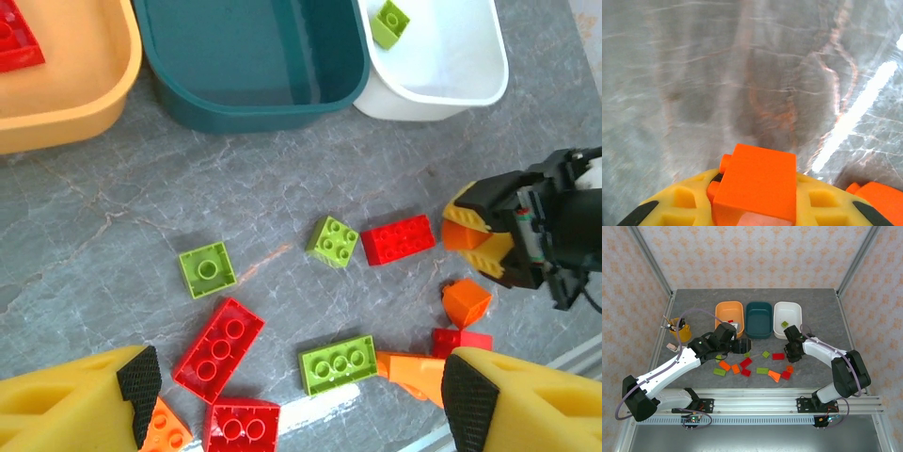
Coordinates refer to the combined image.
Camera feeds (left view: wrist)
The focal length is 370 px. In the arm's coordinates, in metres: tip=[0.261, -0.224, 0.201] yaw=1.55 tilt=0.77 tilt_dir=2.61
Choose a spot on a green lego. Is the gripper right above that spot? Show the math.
Green lego: at (390, 23)
Going straight down, the gripper lands at: (188, 325)
Error right in the picture: about 0.177 m
Error up in the picture: about 0.288 m
Picture right, in the arm's axes = (cos(yaw), sin(yaw)) = (cos(1.55), sin(1.55)) = (0.021, 1.000)
Picture up, in the arm's axes = (-sin(yaw), cos(yaw)) = (-1.000, 0.021)
Move = error right * picture right + error up * picture up = 0.177 * (0.021, 1.000) + 0.288 * (-1.000, 0.021) = (-0.284, 0.183) m
Goal = tip + move = (0.261, -0.224) + (-0.284, 0.183) = (-0.023, -0.041) m
Distance to move = sqrt((-0.284)^2 + 0.183^2) = 0.338 m
Lined up (within 0.02 m)? 0.338 >= 0.02, so no
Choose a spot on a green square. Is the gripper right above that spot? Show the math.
Green square: at (205, 268)
Going straight down, the gripper lands at: (188, 325)
Error right in the picture: about 0.006 m
Error up in the picture: about 0.039 m
Picture right, in the arm's axes = (cos(yaw), sin(yaw)) = (cos(1.55), sin(1.55)) = (0.021, 1.000)
Picture up, in the arm's axes = (-sin(yaw), cos(yaw)) = (-1.000, 0.021)
Move = error right * picture right + error up * picture up = 0.006 * (0.021, 1.000) + 0.039 * (-1.000, 0.021) = (-0.039, 0.007) m
Goal = tip + move = (0.261, -0.224) + (-0.039, 0.007) = (0.222, -0.217) m
Distance to move = sqrt((-0.039)^2 + 0.007^2) = 0.040 m
Lined up (within 0.02 m)? 0.040 >= 0.02, so no
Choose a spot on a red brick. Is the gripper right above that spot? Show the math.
Red brick: at (398, 238)
Going straight down, the gripper lands at: (188, 325)
Error right in the picture: about 0.172 m
Error up in the picture: about 0.070 m
Picture right, in the arm's axes = (cos(yaw), sin(yaw)) = (cos(1.55), sin(1.55)) = (0.021, 1.000)
Picture up, in the arm's axes = (-sin(yaw), cos(yaw)) = (-1.000, 0.021)
Move = error right * picture right + error up * picture up = 0.172 * (0.021, 1.000) + 0.070 * (-1.000, 0.021) = (-0.066, 0.173) m
Goal = tip + move = (0.261, -0.224) + (-0.066, 0.173) = (0.195, -0.051) m
Distance to move = sqrt((-0.066)^2 + 0.173^2) = 0.185 m
Lined up (within 0.02 m)? 0.185 >= 0.02, so no
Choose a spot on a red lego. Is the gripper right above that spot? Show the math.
Red lego: at (19, 38)
Going straight down, the gripper lands at: (188, 325)
Error right in the picture: about -0.118 m
Error up in the picture: about 0.183 m
Picture right, in the arm's axes = (cos(yaw), sin(yaw)) = (cos(1.55), sin(1.55)) = (0.021, 1.000)
Picture up, in the arm's axes = (-sin(yaw), cos(yaw)) = (-1.000, 0.021)
Move = error right * picture right + error up * picture up = -0.118 * (0.021, 1.000) + 0.183 * (-1.000, 0.021) = (-0.185, -0.114) m
Goal = tip + move = (0.261, -0.224) + (-0.185, -0.114) = (0.076, -0.338) m
Distance to move = sqrt((-0.185)^2 + (-0.114)^2) = 0.217 m
Lined up (within 0.02 m)? 0.217 >= 0.02, so no
